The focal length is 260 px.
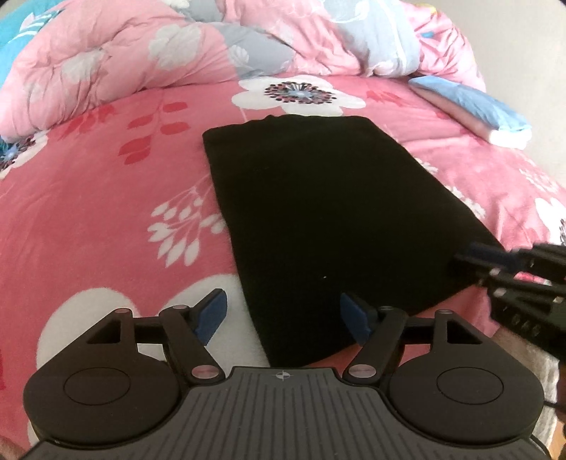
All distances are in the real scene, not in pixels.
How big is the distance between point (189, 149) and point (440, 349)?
31.4 centimetres

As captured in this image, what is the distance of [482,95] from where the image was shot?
1.492 ft

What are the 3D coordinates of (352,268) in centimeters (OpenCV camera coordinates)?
(4.8, 2.2, 18.1)

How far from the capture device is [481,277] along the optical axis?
149 mm

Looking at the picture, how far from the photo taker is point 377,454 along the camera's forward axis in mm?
35

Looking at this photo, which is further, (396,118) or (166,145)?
(396,118)

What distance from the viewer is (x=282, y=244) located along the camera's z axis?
0.630ft

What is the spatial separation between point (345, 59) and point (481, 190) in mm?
433

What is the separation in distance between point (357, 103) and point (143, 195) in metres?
0.403

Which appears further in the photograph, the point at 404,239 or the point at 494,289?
the point at 404,239

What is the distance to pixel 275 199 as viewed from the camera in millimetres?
222

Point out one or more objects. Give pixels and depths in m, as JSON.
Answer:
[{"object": "pink fleece bedspread", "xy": [106, 212], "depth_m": 0.215}, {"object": "black knit garment", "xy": [318, 212], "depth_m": 0.213}]

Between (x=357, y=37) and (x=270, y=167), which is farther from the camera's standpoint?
(x=357, y=37)

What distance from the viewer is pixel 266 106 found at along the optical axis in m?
0.398

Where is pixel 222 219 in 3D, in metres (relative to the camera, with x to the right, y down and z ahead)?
(-0.050, -0.014, 0.215)

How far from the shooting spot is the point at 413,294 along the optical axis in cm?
17.0

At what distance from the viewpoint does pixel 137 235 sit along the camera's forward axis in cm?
19.9

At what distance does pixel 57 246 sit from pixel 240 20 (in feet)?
1.764
